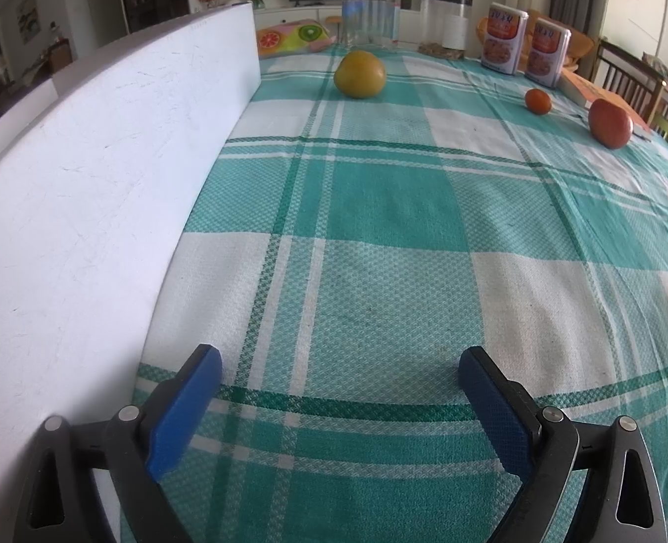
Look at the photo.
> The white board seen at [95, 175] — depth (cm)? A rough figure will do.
8 cm
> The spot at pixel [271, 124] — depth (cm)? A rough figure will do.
22 cm
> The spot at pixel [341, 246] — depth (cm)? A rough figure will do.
15 cm
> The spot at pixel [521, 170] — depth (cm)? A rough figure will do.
19 cm
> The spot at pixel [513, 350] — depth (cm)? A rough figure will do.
11 cm
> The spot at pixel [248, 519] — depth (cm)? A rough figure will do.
8 cm
